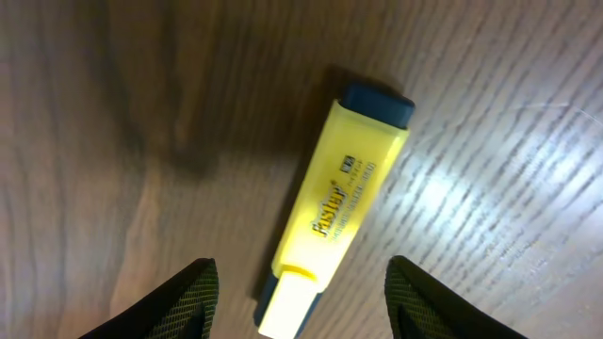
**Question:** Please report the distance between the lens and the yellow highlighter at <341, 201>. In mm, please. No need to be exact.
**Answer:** 104 millimetres

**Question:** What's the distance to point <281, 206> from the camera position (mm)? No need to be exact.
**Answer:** 127 millimetres

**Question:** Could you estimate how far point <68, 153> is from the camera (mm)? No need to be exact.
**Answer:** 130 millimetres

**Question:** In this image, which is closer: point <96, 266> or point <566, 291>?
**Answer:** point <566, 291>

